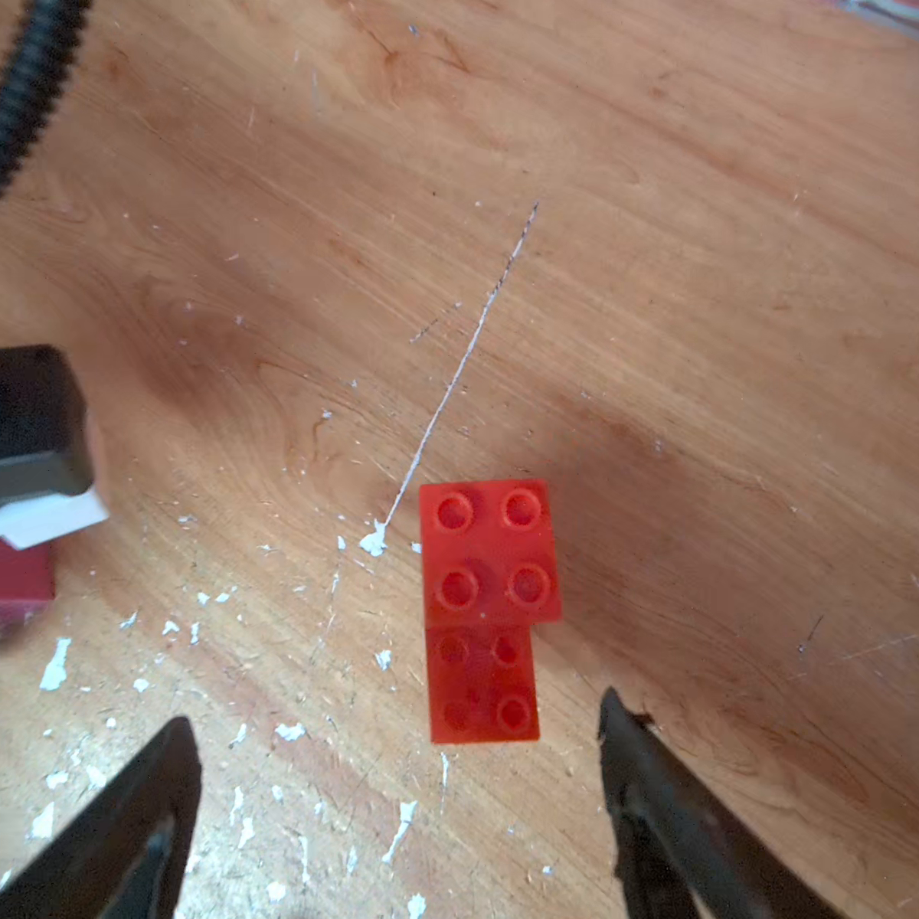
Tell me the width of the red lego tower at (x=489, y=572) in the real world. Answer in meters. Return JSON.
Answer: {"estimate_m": 0.032}
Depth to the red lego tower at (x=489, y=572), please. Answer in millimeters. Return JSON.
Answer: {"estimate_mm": 122}
